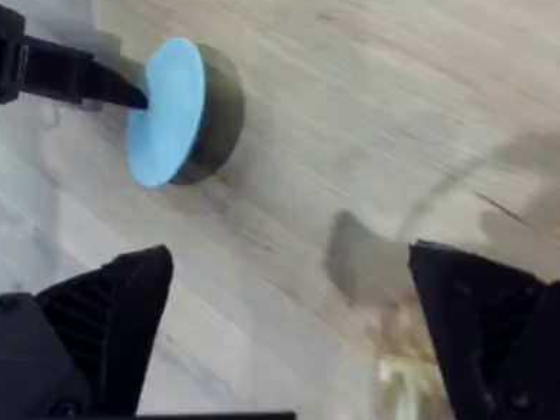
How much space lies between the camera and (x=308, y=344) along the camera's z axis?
0.393 m

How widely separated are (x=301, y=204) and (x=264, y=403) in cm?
16.0

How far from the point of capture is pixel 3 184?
0.508 m

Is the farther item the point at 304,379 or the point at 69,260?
the point at 69,260

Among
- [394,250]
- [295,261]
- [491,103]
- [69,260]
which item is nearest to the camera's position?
[491,103]

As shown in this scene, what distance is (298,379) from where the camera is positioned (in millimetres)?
397

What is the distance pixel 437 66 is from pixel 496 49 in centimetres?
3.7

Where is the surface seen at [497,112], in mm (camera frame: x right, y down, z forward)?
(141, -63, 338)

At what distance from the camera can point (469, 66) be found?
344 millimetres

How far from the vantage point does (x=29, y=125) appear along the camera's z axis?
493 mm

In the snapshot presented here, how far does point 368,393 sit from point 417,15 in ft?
0.878

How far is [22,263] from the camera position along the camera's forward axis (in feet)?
1.651

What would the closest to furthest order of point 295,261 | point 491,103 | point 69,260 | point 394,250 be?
point 491,103 < point 394,250 < point 295,261 < point 69,260

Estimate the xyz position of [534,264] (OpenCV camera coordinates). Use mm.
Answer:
(162, 35, 331)

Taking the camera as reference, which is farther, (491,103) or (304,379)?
(304,379)

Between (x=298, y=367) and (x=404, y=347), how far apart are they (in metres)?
0.083

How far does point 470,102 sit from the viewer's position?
0.344 meters

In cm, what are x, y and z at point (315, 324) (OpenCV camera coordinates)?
(2.7, 8.6, 39.0)

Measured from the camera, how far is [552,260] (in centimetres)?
32.8

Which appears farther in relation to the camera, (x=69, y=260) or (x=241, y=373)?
(x=69, y=260)

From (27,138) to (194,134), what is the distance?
21.9 cm

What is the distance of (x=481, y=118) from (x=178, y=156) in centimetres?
20.9

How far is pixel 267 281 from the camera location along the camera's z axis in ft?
1.327
